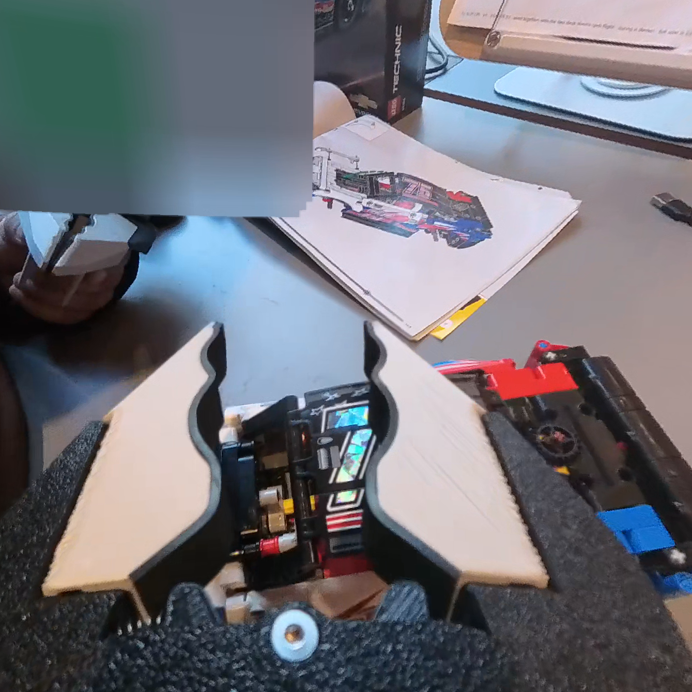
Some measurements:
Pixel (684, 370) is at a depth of 28 centimeters.
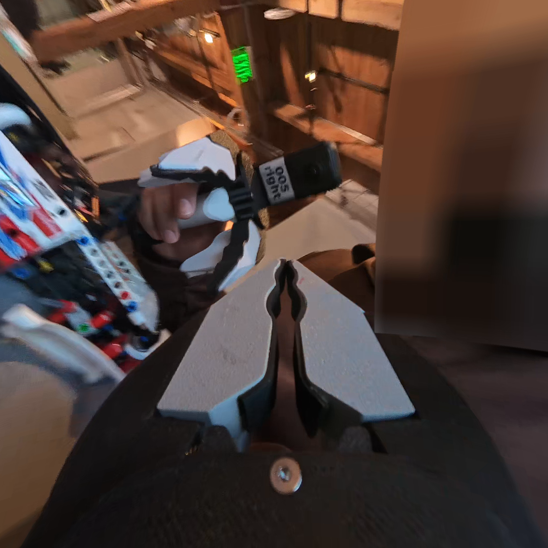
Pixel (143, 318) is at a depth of 19 centimeters.
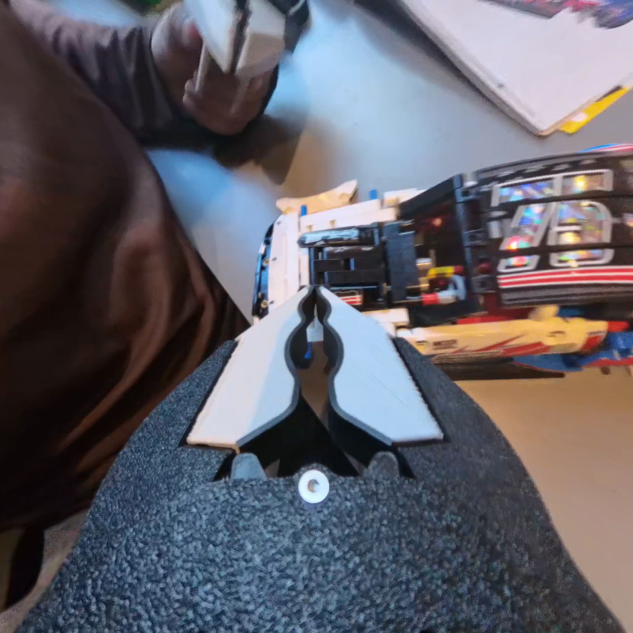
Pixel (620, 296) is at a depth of 11 centimeters.
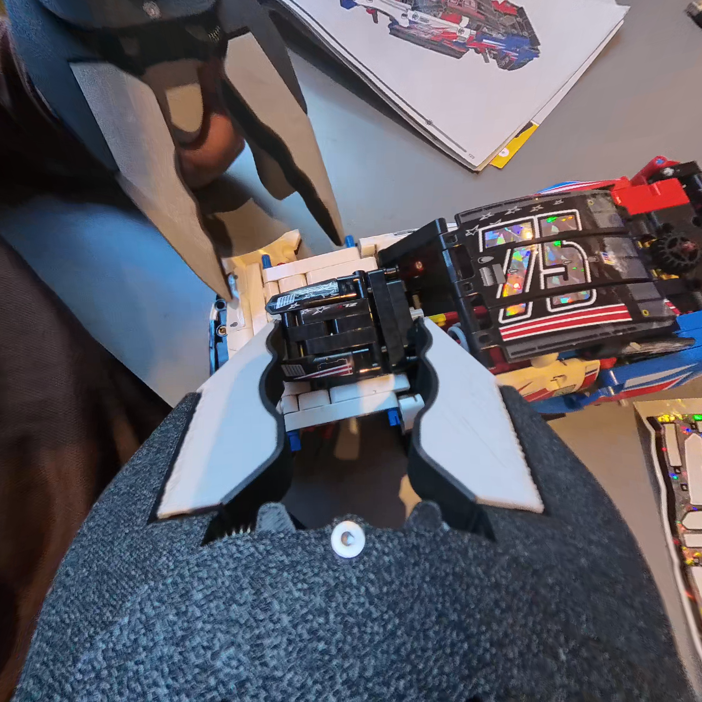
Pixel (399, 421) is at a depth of 14 centimeters.
